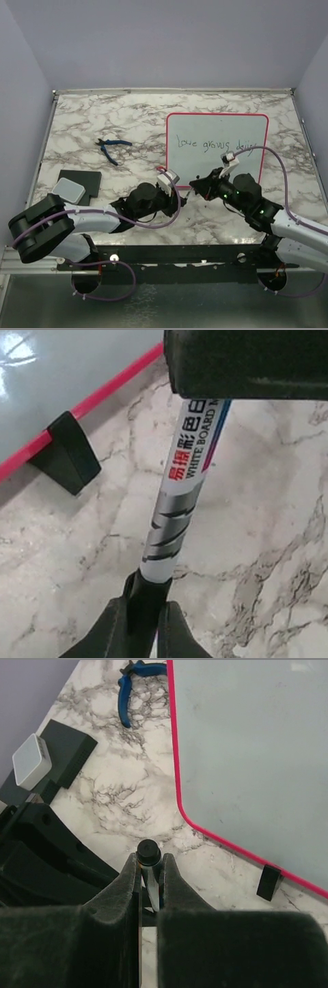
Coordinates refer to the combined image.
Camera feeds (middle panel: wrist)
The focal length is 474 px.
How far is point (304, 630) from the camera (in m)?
0.257
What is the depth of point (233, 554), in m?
0.255
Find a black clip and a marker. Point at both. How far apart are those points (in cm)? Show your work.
Black clip: pixel (64, 453), depth ≈ 20.1 cm
Marker: pixel (175, 498), depth ≈ 12.2 cm
Offset across the image ≈ 5.4 cm
Depth offset = 20.1 - 12.2 = 7.9 cm
Distance = √(offset across the image² + depth offset²) = √(5.4² + 7.9²) = 9.6 cm
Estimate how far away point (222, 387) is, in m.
0.089
